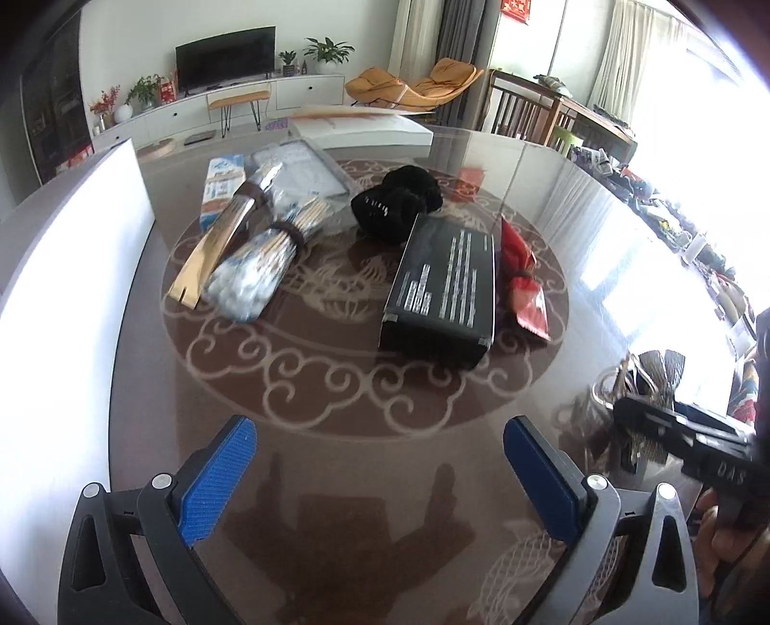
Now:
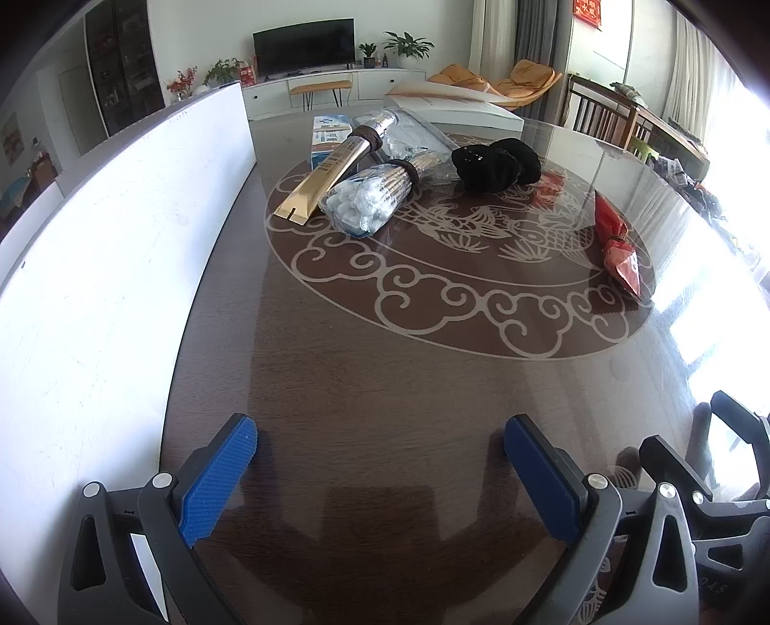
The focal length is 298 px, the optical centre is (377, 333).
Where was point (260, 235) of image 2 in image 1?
[157, 320]
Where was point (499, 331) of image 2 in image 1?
[384, 412]
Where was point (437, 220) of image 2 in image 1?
[324, 285]
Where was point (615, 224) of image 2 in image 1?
[521, 257]
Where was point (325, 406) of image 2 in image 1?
[233, 502]
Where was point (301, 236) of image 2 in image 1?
[193, 322]
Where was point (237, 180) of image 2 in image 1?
[134, 251]
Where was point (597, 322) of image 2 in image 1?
[494, 378]
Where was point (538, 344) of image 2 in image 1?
[425, 418]
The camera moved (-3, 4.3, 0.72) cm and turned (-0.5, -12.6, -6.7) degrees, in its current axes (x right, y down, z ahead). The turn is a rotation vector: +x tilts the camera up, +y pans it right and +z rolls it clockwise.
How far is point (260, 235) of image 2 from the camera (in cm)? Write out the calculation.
In image 1: (157, 320)
Lens distortion: too large to triangulate
Depth ≈ 19.0 cm
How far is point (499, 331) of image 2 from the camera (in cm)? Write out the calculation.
In image 1: (384, 412)
Lens distortion: too large to triangulate
Depth ≈ 14.2 cm
